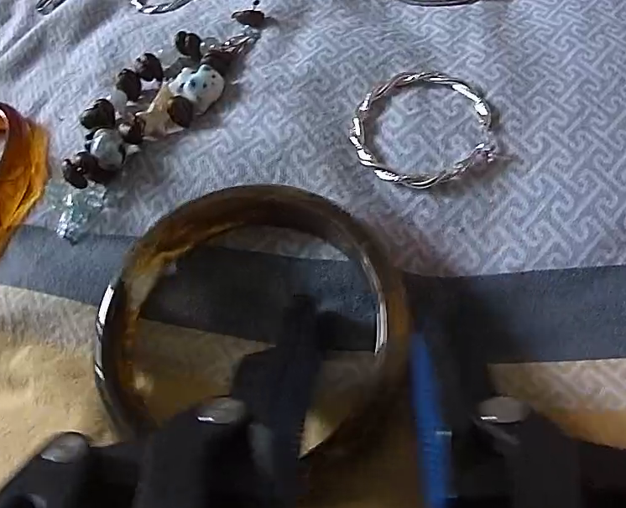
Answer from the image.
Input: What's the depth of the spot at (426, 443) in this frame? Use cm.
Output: 7.7 centimetres
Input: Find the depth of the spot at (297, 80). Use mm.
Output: 153 millimetres
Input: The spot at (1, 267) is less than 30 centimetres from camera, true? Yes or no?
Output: yes
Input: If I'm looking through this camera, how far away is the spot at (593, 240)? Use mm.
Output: 108 millimetres
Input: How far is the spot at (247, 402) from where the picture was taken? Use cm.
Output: 8.4 centimetres
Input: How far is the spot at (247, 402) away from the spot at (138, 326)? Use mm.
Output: 51 millimetres
